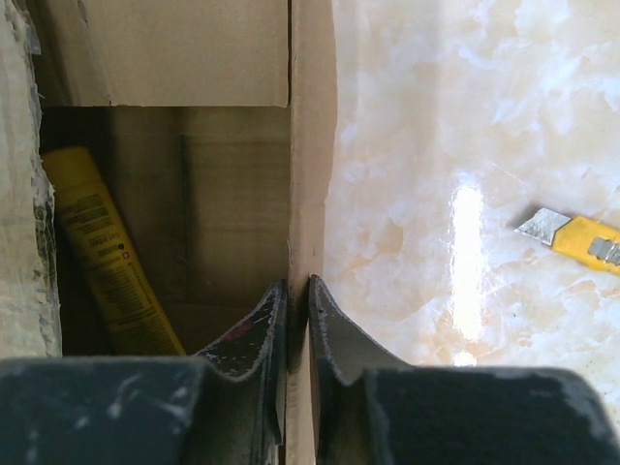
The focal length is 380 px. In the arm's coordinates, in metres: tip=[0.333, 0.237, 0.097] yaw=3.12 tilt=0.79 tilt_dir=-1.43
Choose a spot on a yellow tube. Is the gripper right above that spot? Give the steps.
Yellow tube: at (139, 325)
Where the gripper would land: (323, 256)
Gap right in the image ≈ -0.088 m
Gap up in the image ≈ -0.031 m
Image right, in the arm's axes = (cos(yaw), sin(yaw)) = (cos(3.12), sin(3.12)) = (-1.000, 0.022)
Image up, in the arm's axes = (-sin(yaw), cos(yaw)) = (-0.022, -1.000)
Move = gap right * image right + gap up * image up = -0.088 * (-1.000, 0.022) + (-0.031) * (-0.022, -1.000) = (0.089, 0.029) m
New position = tip + move = (0.333, 0.237) + (0.089, 0.029) = (0.422, 0.266) m
Length of the move = sqrt(0.089^2 + 0.029^2) = 0.094 m
Lined up (within 0.02 m)? 0.094 >= 0.02, so no
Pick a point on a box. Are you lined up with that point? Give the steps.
Box: at (218, 188)
Where the gripper would land: (323, 256)
Gap right in the image ≈ -0.061 m
Gap up in the image ≈ 0.040 m
Image right, in the arm's axes = (cos(yaw), sin(yaw)) = (cos(3.12), sin(3.12)) = (-1.000, 0.022)
Image up, in the arm's axes = (-sin(yaw), cos(yaw)) = (-0.022, -1.000)
Move = gap right * image right + gap up * image up = -0.061 * (-1.000, 0.022) + 0.040 * (-0.022, -1.000) = (0.060, -0.041) m
New position = tip + move = (0.333, 0.237) + (0.060, -0.041) = (0.393, 0.196) m
Length of the move = sqrt(0.060^2 + (-0.041)^2) = 0.073 m
Lined up (within 0.02 m)? 0.073 >= 0.02, so no
